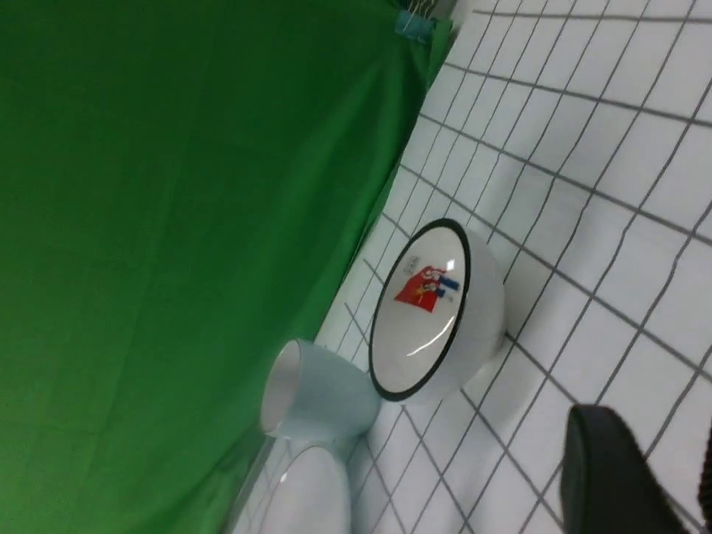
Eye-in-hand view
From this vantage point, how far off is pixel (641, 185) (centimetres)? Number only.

33.0

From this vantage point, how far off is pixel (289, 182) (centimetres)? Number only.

61.3

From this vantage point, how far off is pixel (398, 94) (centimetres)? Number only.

60.1

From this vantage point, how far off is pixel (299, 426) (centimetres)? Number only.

47.6

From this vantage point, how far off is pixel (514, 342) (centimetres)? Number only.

38.0

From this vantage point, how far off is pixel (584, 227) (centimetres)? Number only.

35.8

